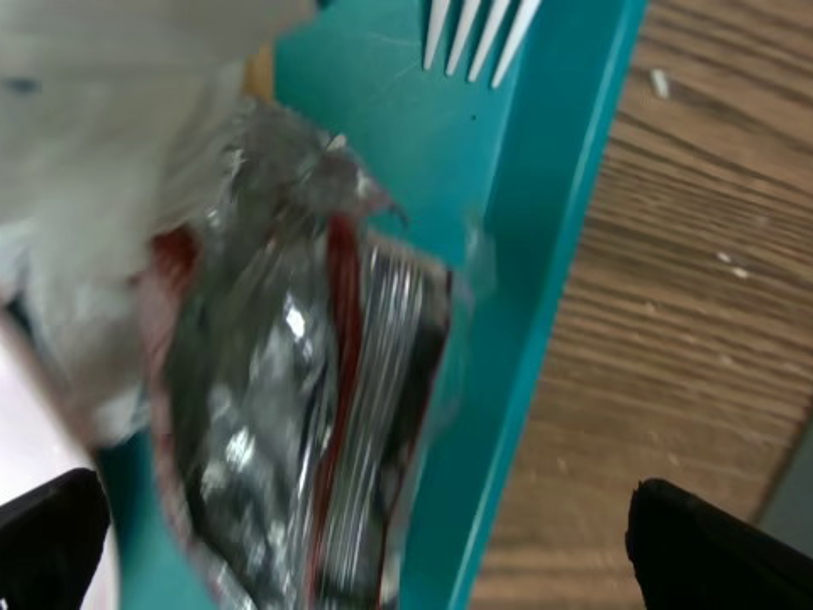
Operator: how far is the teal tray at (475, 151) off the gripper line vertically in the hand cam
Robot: Approximately 1.9 inches up.
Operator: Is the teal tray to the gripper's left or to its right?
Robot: From what I can see, right.
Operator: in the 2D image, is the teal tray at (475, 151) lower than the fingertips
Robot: No.
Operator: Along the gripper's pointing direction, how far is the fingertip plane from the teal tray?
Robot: Still 2.2 inches.
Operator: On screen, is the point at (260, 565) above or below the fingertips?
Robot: In the frame, the point at (260, 565) is below the fingertips.
